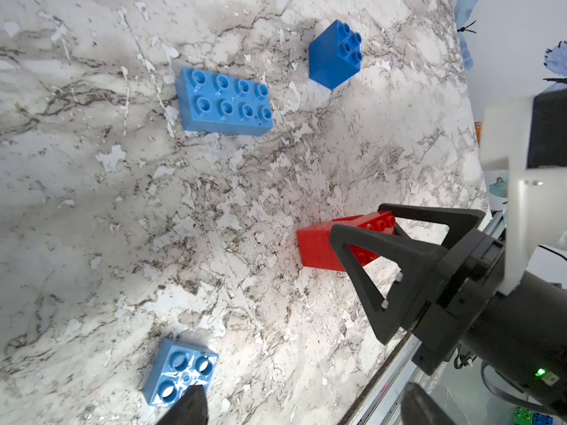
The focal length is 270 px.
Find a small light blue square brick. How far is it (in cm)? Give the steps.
Location: (185, 362)
Endpoints: (152, 367), (208, 387)
Apparent size = sqrt((208 - 152)^2 + (387 - 367)^2) = 59 px
Physical size ≈ 3.6 cm
Depth = focal length * physical size / apparent size = 270 * 3.6 / 59 = 16.5 cm
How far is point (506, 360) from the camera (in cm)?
14.0
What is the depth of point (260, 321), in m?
0.223
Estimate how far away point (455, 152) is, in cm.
49.0
